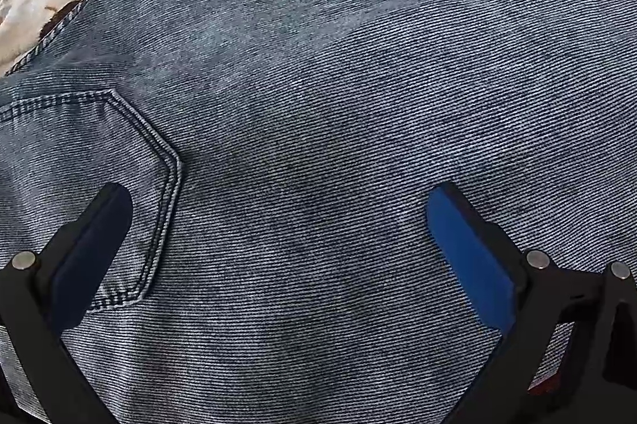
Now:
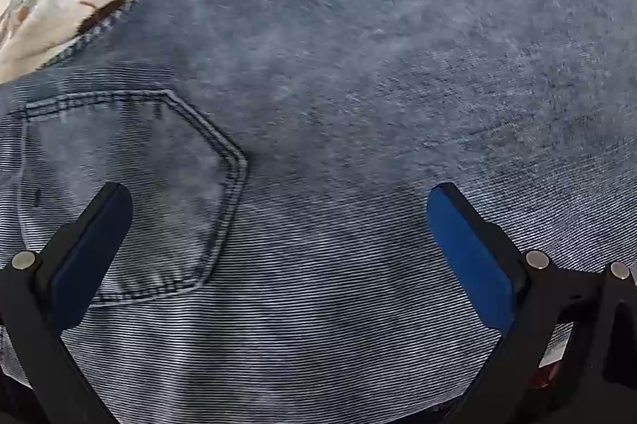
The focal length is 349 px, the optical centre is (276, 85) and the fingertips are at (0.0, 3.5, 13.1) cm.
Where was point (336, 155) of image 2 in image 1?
[279, 154]
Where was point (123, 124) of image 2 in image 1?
[68, 127]
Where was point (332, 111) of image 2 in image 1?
[273, 102]
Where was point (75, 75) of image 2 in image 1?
[26, 81]
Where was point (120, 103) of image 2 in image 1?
[66, 106]
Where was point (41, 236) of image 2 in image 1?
out of view
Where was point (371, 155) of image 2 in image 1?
[319, 152]
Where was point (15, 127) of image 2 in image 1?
out of view
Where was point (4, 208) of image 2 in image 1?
out of view
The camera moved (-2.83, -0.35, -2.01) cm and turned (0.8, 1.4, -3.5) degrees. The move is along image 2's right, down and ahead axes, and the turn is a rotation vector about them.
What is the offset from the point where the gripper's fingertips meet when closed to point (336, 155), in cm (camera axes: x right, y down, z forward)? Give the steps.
Match in image 1: (279, 154)
Lens distortion: small
Corrected for the turn = (279, 154) rotated by (-0.8, -1.4, 3.5) degrees = (266, 159)
Shift in x = 266 - 336 = -70 px
Pixels from centre = 266 - 276 = -10 px
Depth = (focal length × move right - pixels from centre × move ahead) / shift = (349 × (-2.83) - (-10) × (-2.01)) / (-70) = (-987.67 - 20.1) / (-70) = -1007.77 / (-70) = 14.4 cm
Right of the camera = (x - centre x) × depth / focal length = (336 - 276) × 14.4 / 349 = 2.5 cm
Down from the camera = (y - centre y) × depth / focal length = (155 - 85) × 14.4 / 349 = 2.9 cm
From the fingertips = (right, down, depth) - fingertips = (2.5, 2.9, 14.4) - (0.0, 3.5, 13.1) = (2.5, -0.6, 1.3) cm
Is that point where the fingertips would close? maybe
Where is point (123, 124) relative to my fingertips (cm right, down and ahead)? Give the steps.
Match in image 1: (68, 127)
Lens distortion: too large to triangulate
Depth ≈ 16.5 cm
Right of the camera ≈ -7.8 cm
Down from the camera ≈ 2.0 cm
From the fingertips = (right, down, depth) - fingertips = (-7.8, 2.0, 16.5) - (0.0, 3.5, 13.1) = (-7.8, -1.5, 3.4) cm
Is that point where the fingertips would close? no
